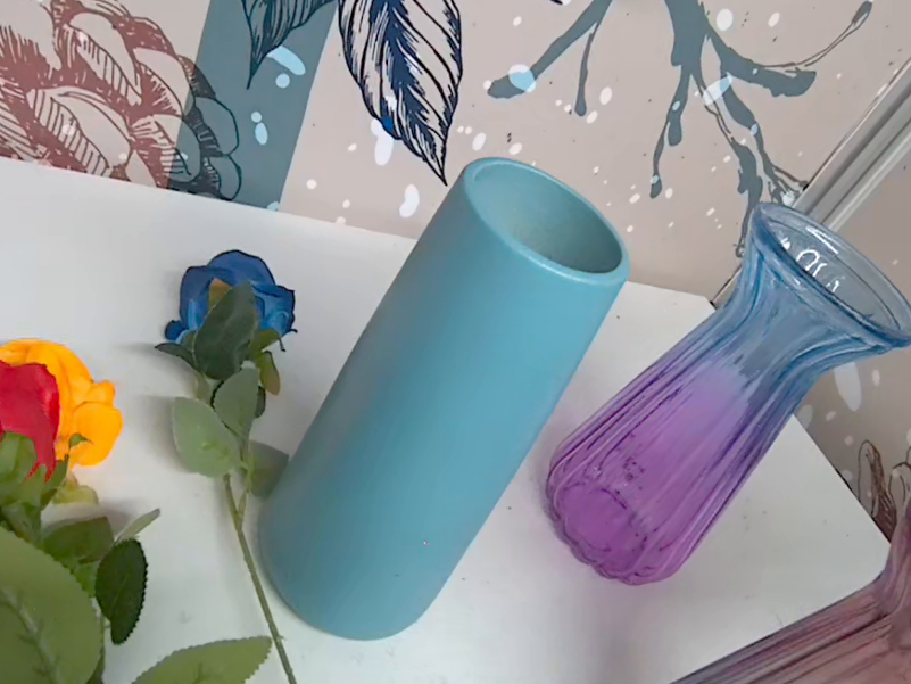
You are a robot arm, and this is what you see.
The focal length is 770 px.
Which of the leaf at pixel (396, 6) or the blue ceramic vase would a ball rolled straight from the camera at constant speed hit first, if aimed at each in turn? the blue ceramic vase
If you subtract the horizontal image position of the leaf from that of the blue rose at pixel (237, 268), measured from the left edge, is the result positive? no
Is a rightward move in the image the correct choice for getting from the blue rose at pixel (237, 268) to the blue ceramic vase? yes
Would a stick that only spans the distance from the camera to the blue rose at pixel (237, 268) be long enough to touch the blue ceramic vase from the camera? yes
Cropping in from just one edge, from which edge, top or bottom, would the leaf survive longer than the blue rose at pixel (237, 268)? bottom
